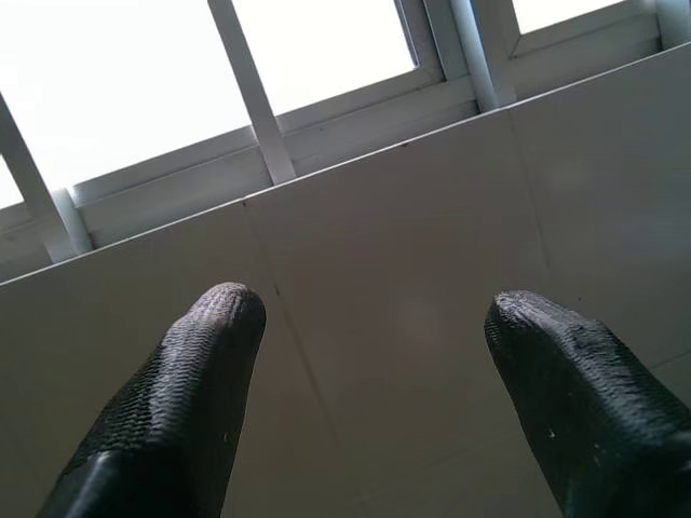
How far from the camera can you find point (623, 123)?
32.6 centimetres

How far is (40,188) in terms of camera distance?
0.331 m

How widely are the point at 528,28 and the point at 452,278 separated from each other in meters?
0.259

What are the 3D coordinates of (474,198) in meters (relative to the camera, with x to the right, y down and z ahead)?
(0.093, -0.044, 0.318)

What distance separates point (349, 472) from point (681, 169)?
35.7cm

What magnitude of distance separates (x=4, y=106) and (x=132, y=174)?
0.097 meters

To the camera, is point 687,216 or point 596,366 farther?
point 687,216

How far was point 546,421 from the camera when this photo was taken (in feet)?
0.254

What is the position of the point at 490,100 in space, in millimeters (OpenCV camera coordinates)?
(124, -136, 375)

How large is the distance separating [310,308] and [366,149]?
15.5cm

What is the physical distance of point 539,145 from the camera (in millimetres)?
318

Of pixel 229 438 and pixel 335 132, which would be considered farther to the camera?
pixel 335 132

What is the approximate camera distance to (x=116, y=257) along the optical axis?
293 mm

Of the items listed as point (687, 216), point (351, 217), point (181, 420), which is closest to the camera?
point (181, 420)

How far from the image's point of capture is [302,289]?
31.3cm

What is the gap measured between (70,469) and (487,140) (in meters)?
0.311

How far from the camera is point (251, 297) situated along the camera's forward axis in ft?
0.322

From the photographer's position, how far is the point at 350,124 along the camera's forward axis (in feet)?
1.252

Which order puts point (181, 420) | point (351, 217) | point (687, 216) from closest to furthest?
point (181, 420), point (351, 217), point (687, 216)

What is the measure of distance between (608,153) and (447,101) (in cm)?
13.9

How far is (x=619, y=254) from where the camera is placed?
1.138 feet

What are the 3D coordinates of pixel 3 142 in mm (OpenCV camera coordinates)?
(-261, -88, 330)

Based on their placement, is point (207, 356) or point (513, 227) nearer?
point (207, 356)
